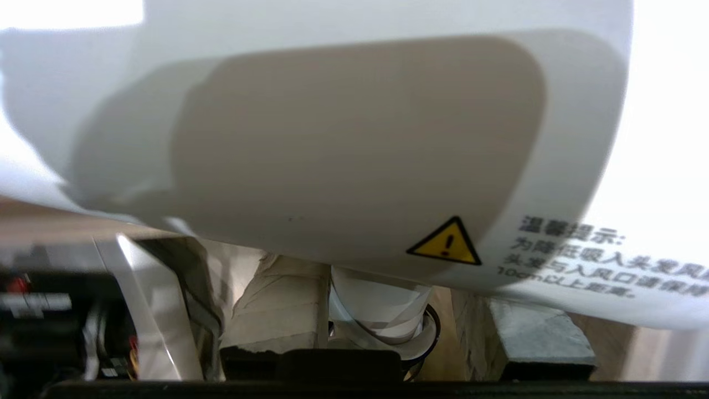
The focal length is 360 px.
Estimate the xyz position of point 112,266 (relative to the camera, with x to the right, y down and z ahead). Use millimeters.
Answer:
(-383, 103, 562)

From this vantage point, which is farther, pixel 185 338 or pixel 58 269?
pixel 185 338

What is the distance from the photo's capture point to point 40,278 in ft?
1.779

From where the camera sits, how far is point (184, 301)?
635 mm

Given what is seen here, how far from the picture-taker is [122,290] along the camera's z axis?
579 millimetres

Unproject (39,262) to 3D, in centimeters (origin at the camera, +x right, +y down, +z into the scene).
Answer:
(-47.3, 9.3, 53.3)

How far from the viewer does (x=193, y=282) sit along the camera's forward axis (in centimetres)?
67.0

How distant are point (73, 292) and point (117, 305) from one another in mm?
83

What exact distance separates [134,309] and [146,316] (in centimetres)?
2.2

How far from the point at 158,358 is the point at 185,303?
0.106 meters

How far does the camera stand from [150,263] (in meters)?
0.587

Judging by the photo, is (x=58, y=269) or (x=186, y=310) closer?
(x=58, y=269)

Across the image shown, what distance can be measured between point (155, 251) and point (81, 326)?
20.6cm

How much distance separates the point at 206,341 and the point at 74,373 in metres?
0.221

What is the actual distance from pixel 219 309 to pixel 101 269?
0.702 feet

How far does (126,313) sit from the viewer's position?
0.637 m

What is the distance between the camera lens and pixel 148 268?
1.922 feet

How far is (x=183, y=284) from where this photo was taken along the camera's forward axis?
63.5cm

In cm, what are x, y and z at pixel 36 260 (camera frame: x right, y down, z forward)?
(-47.5, 8.9, 53.2)

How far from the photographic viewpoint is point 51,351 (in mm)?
623
